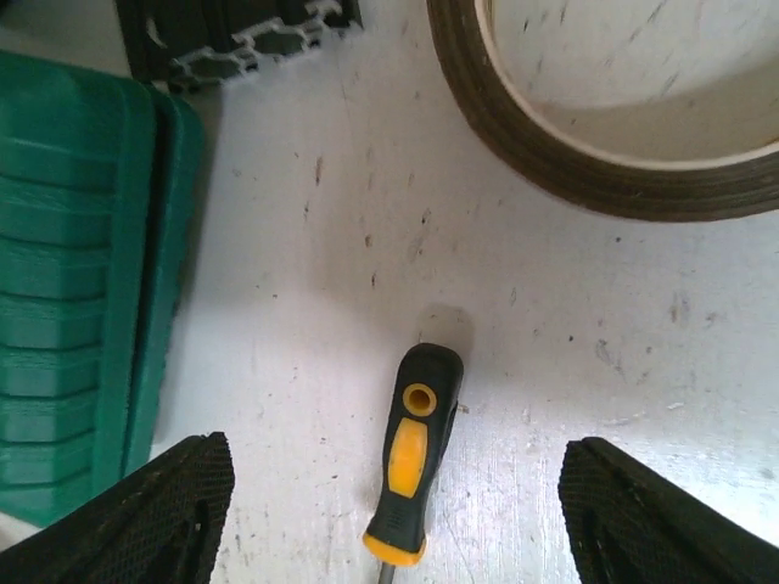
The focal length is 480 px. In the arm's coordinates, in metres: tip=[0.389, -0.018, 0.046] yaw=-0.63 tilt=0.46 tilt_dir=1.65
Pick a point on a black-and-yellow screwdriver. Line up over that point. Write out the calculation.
Black-and-yellow screwdriver: at (414, 470)
Going straight down, the gripper lands at: (427, 428)
Gap right in the image ≈ -0.003 m
Gap up in the image ≈ -0.012 m
Image right, in the arm's axes = (cos(yaw), sin(yaw)) = (cos(-0.63), sin(-0.63)) = (0.808, -0.589)
Image up, in the arm's axes = (-sin(yaw), cos(yaw)) = (0.589, 0.808)
Move = gap right * image right + gap up * image up = -0.003 * (0.808, -0.589) + (-0.012) * (0.589, 0.808) = (-0.009, -0.008) m
Goal = tip + move = (0.389, -0.018) + (-0.009, -0.008) = (0.380, -0.026) m
Distance to move = sqrt((-0.009)^2 + (-0.008)^2) = 0.012 m
Lined up to begin with (within 0.02 m)? 0.012 < 0.02, so yes
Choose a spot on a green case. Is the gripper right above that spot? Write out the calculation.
Green case: at (73, 280)
Going straight down, the gripper lands at: (427, 428)
Gap right in the image ≈ -0.079 m
Gap up in the image ≈ 0.037 m
Image right, in the arm's axes = (cos(yaw), sin(yaw)) = (cos(-0.63), sin(-0.63)) = (0.808, -0.589)
Image up, in the arm's axes = (-sin(yaw), cos(yaw)) = (0.589, 0.808)
Move = gap right * image right + gap up * image up = -0.079 * (0.808, -0.589) + 0.037 * (0.589, 0.808) = (-0.042, 0.076) m
Goal = tip + move = (0.389, -0.018) + (-0.042, 0.076) = (0.347, 0.058) m
Distance to move = sqrt((-0.042)^2 + 0.076^2) = 0.087 m
Lined up (within 0.02 m)? 0.087 >= 0.02, so no
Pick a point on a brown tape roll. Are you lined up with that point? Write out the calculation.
Brown tape roll: at (607, 134)
Going straight down, the gripper lands at: (427, 428)
Gap right in the image ≈ 0.039 m
Gap up in the image ≈ 0.068 m
Image right, in the arm's axes = (cos(yaw), sin(yaw)) = (cos(-0.63), sin(-0.63)) = (0.808, -0.589)
Image up, in the arm's axes = (-sin(yaw), cos(yaw)) = (0.589, 0.808)
Move = gap right * image right + gap up * image up = 0.039 * (0.808, -0.589) + 0.068 * (0.589, 0.808) = (0.072, 0.032) m
Goal = tip + move = (0.389, -0.018) + (0.072, 0.032) = (0.461, 0.014) m
Distance to move = sqrt(0.072^2 + 0.032^2) = 0.079 m
Lined up (within 0.02 m)? 0.079 >= 0.02, so no
